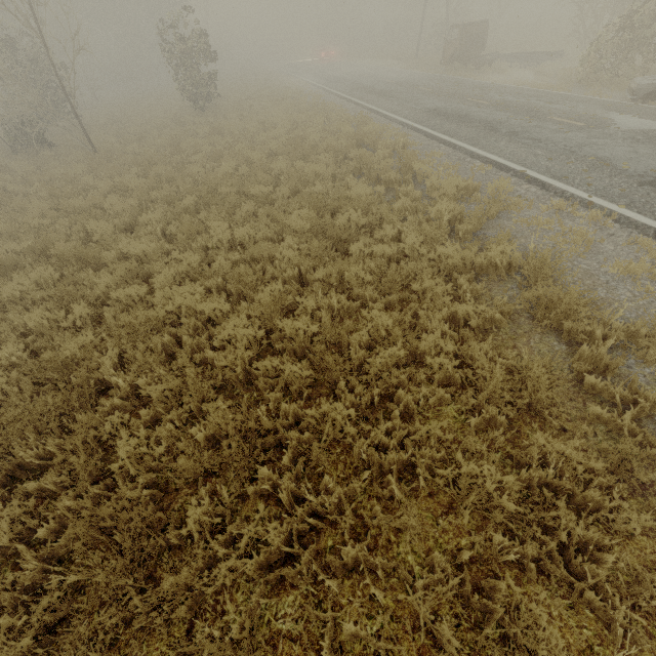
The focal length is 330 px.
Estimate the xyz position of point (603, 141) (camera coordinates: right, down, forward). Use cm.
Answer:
(760, -514, 906)

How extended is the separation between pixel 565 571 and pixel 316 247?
17.9 feet

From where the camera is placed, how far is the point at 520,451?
3557 mm

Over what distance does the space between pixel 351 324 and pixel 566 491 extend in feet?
10.8

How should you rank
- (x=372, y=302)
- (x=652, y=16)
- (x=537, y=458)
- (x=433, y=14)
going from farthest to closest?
(x=433, y=14)
(x=652, y=16)
(x=372, y=302)
(x=537, y=458)

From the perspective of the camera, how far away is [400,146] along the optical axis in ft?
36.3

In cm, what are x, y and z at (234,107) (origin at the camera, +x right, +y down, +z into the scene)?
(-590, -1389, 2062)

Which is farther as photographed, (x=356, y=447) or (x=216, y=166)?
(x=216, y=166)

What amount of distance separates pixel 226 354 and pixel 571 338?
484 cm

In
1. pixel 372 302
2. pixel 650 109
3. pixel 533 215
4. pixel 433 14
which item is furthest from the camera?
pixel 433 14

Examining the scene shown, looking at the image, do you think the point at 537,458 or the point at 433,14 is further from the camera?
the point at 433,14

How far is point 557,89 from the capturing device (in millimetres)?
15312

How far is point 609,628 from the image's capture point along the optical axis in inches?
101

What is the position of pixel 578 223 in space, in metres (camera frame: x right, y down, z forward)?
(5.04, -2.09, 6.59)

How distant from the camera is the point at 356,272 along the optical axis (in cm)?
581

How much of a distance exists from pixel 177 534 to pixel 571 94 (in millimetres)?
19959

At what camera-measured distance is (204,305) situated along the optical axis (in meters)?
5.34

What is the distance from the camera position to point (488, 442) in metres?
3.73

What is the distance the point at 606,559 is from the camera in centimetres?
264

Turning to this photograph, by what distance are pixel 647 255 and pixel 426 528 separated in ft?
19.6

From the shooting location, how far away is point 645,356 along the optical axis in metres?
4.12

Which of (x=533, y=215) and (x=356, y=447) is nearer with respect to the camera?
(x=356, y=447)
